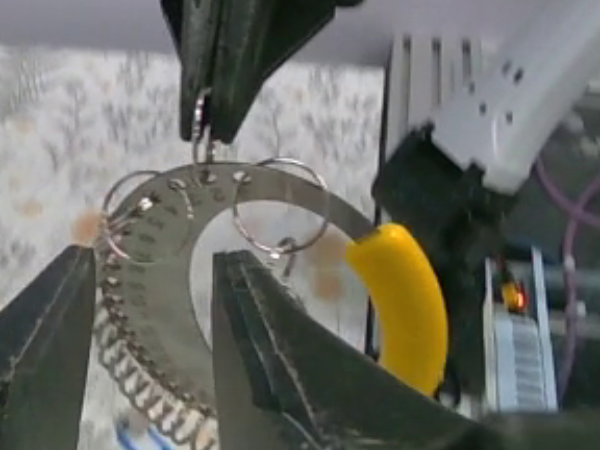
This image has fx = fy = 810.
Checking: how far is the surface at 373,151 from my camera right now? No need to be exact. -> 78 centimetres
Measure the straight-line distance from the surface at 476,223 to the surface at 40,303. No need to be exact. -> 48 centimetres
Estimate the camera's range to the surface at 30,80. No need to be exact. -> 84 centimetres
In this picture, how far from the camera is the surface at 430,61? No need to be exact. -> 86 centimetres
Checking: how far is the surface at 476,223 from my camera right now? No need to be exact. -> 56 centimetres
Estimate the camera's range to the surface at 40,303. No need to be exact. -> 11 centimetres
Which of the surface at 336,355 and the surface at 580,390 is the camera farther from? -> The surface at 580,390
